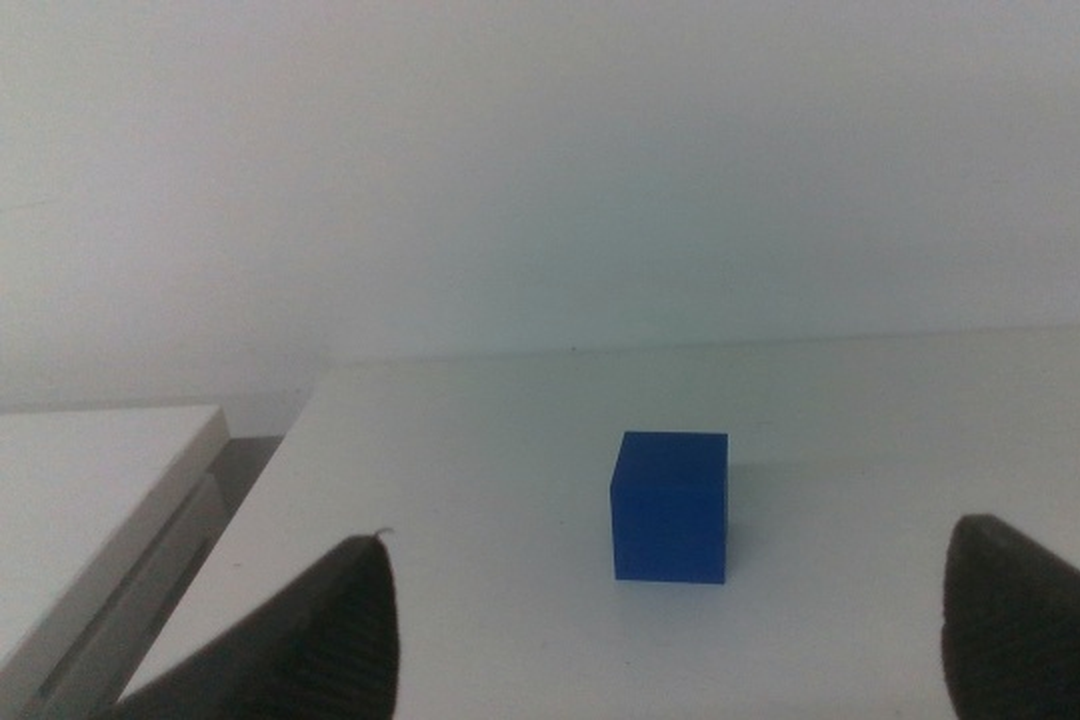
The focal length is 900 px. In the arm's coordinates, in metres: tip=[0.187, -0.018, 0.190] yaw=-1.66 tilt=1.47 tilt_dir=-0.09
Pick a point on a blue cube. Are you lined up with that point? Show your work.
Blue cube: pixel (669, 509)
Going straight down, the gripper lands: below the picture
Gap right in the picture ≈ 0.008 m
Gap up in the picture ≈ 0.233 m
Picture right, in the arm's axes = (cos(yaw), sin(yaw)) = (cos(-1.66), sin(-1.66)) = (-0.089, -0.996)
Picture up, in the arm's axes = (-sin(yaw), cos(yaw)) = (0.996, -0.089)
Move = gap right × picture right + gap up × picture up = 0.008 × (-0.089, -0.996) + 0.233 × (0.996, -0.089) = (0.231, -0.029) m
New position = tip + move = (0.187, -0.018) + (0.231, -0.029) = (0.418, -0.047) m
Distance to move = √(0.231² + (-0.029)²) = 0.233 m
Lined up (within 0.02 m)? 0.233 ≥ 0.02, so no
